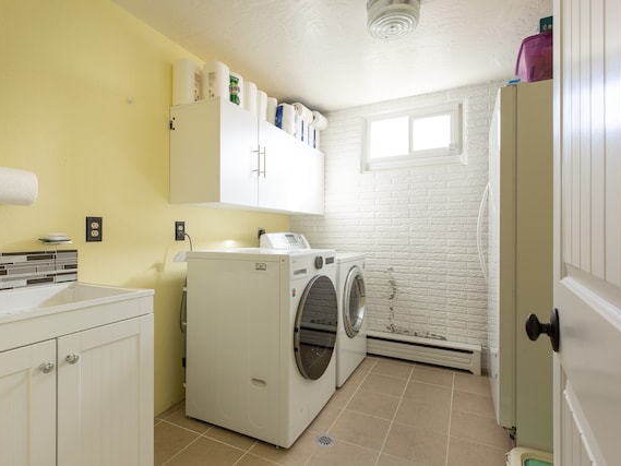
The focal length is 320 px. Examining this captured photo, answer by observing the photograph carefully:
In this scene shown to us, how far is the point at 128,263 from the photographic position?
1.90 metres

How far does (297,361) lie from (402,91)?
2500 mm

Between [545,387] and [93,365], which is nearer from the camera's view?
[93,365]

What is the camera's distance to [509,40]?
215cm

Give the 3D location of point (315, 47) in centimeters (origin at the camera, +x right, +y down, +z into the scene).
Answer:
(4, -129, 222)

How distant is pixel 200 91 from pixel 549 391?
2659 millimetres

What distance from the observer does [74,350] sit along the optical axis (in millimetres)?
1157

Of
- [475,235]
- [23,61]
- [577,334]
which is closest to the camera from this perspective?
[577,334]

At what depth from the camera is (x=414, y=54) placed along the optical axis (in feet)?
7.57

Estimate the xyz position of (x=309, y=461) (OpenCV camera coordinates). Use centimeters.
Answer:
(-1, 120, 168)

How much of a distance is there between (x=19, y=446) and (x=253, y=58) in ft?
7.99

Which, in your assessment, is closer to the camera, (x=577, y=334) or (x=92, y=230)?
(x=577, y=334)

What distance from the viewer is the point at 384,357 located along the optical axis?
10.1 feet

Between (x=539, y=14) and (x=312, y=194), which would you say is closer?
(x=539, y=14)

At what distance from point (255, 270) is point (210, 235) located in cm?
81

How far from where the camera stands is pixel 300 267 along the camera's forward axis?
74.1 inches

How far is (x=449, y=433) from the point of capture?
1.91 m

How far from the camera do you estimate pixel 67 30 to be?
63.7 inches

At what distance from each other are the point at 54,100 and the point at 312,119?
6.94 feet

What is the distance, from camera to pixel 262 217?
124 inches

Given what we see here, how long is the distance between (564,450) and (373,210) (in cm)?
264

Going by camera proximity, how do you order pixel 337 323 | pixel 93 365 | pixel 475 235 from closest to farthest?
pixel 93 365 → pixel 337 323 → pixel 475 235

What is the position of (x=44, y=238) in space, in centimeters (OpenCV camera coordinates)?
(-125, 3, 151)
